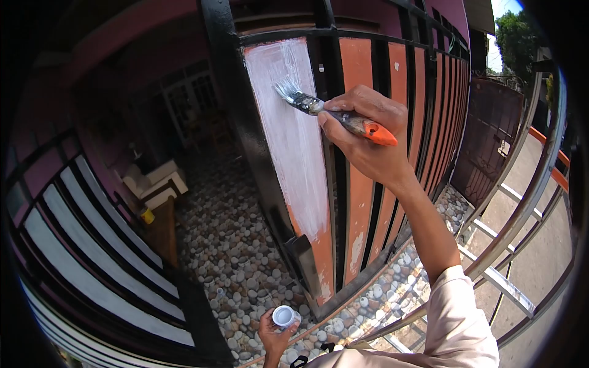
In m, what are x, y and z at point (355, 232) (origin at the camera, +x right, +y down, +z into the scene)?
(0.194, 0.143, 0.579)

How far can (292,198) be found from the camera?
0.333m

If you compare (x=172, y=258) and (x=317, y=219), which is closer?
(x=317, y=219)

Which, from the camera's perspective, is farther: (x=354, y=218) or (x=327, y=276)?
(x=327, y=276)

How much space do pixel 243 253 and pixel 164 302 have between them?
100.6cm

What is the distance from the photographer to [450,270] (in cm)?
19.7

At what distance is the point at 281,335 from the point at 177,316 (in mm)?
788

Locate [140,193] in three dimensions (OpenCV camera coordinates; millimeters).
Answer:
(-2136, 78, 1944)

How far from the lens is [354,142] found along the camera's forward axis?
163 mm

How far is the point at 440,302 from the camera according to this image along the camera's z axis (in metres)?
0.183

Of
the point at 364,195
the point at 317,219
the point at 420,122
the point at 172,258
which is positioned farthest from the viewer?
the point at 172,258

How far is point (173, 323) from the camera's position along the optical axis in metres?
0.782

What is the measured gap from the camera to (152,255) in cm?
86.8

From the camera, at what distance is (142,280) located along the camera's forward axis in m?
0.682

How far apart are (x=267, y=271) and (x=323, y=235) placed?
1.242 meters

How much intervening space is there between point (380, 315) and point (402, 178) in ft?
4.673

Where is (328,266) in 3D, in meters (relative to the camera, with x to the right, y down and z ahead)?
(0.107, 0.255, 0.578)

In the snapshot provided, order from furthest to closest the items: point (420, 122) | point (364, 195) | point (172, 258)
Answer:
point (172, 258)
point (420, 122)
point (364, 195)

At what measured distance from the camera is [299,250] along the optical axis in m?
0.321

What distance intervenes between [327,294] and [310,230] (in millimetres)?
518

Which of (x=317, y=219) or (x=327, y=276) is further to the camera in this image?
(x=327, y=276)

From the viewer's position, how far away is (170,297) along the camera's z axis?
2.605 feet

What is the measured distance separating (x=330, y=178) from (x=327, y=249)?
0.805ft
